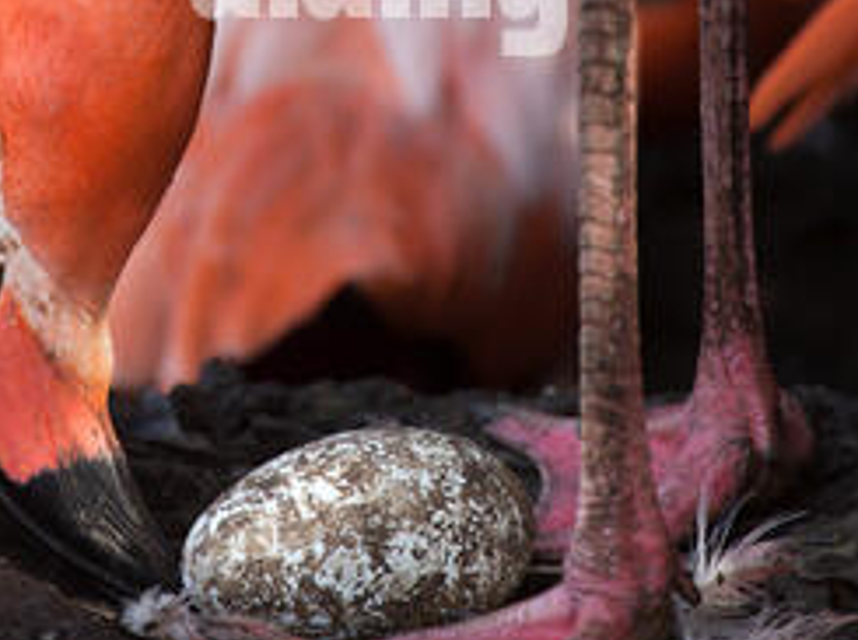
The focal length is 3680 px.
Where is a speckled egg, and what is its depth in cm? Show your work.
Position in the image: (362, 536)
Edges: (183, 561), (530, 512)
Apparent span = sqrt((530 - 183)**2 + (561 - 512)**2) = 350 px
True span ~ 8.8 cm
Distance = focal length * true span / apparent span = 3680 * 8.8 / 350 = 92.5 cm
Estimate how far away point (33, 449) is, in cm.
93.1
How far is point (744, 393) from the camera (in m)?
0.999
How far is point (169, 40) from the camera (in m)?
0.949
